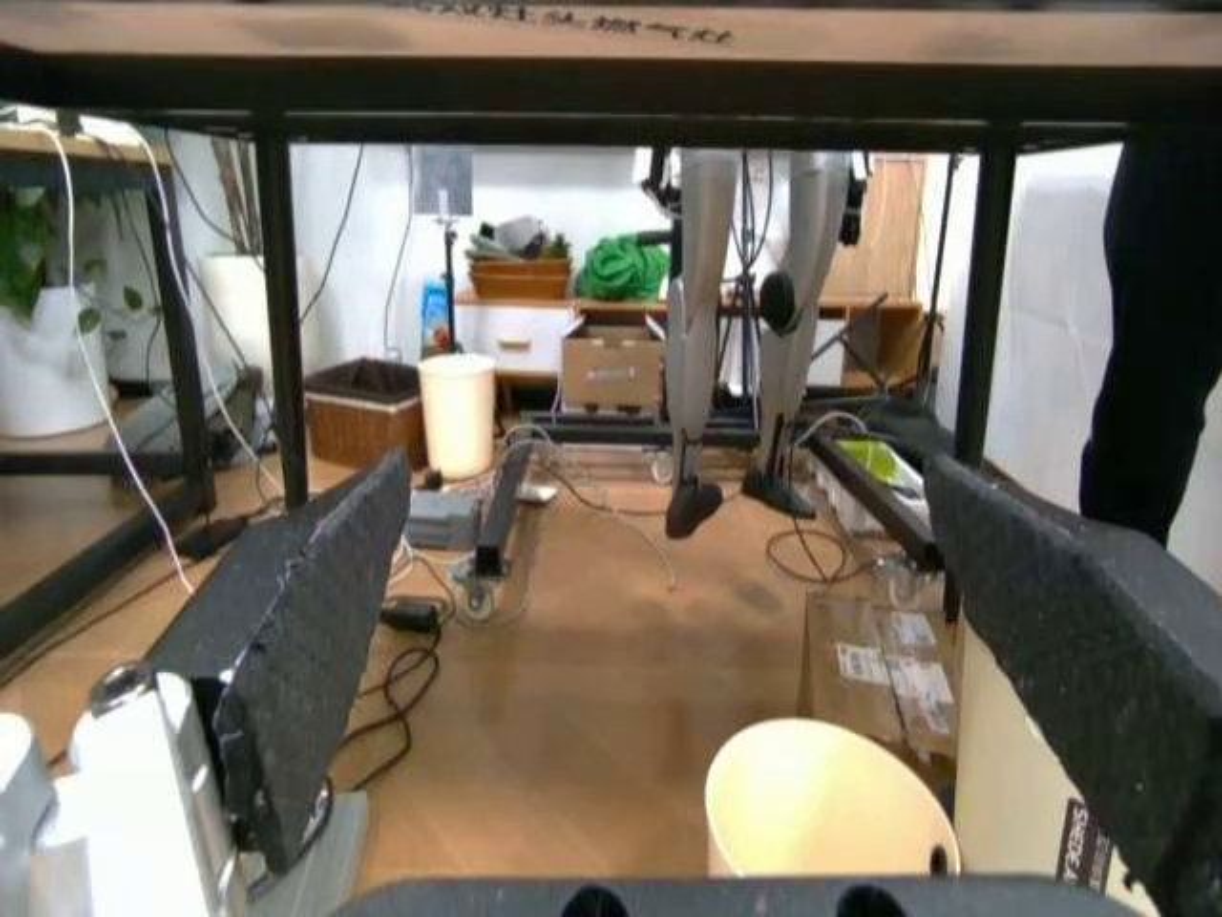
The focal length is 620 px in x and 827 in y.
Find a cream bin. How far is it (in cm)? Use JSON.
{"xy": [825, 799], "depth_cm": 68.2}
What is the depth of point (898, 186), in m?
2.36
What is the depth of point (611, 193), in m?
2.60
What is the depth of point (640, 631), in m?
1.35
